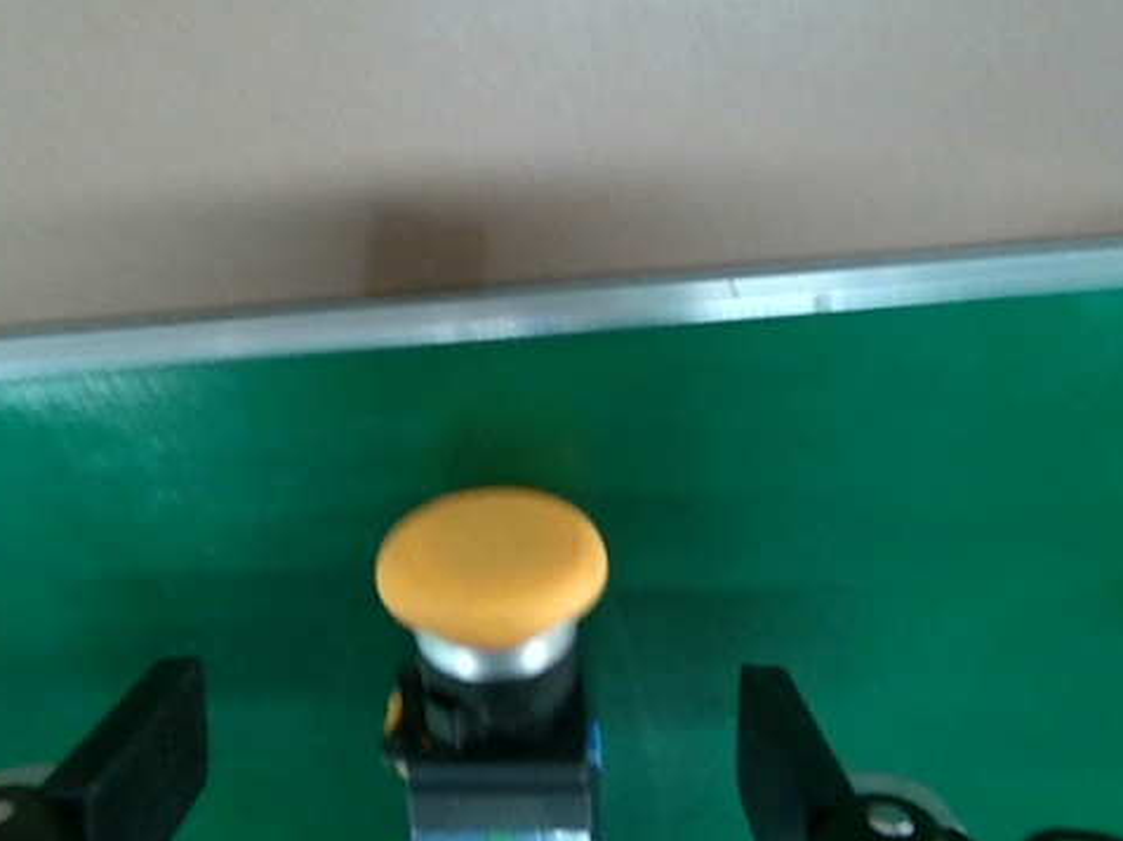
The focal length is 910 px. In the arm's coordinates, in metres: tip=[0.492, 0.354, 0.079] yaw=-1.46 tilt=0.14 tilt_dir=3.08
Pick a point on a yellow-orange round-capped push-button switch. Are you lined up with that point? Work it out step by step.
Yellow-orange round-capped push-button switch: pixel (488, 674)
Going straight down, the gripper lands at: (484, 658)
Gap right in the image ≈ 0.001 m
Gap up in the image ≈ -0.004 m
Image right, in the arm's axes = (cos(yaw), sin(yaw)) = (cos(-1.46), sin(-1.46)) = (0.111, -0.994)
Image up, in the arm's axes = (-sin(yaw), cos(yaw)) = (0.994, 0.111)
Move = gap right × image right + gap up × image up = 0.001 × (0.111, -0.994) + (-0.004) × (0.994, 0.111) = (-0.004, -0.001) m
Target = tip + move = (0.492, 0.354) + (-0.004, -0.001) = (0.488, 0.353) m
Length of the move = √((-0.004)² + (-0.001)²) = 0.004 m
Lined up (within 0.02 m)? 0.004 < 0.02, so yes
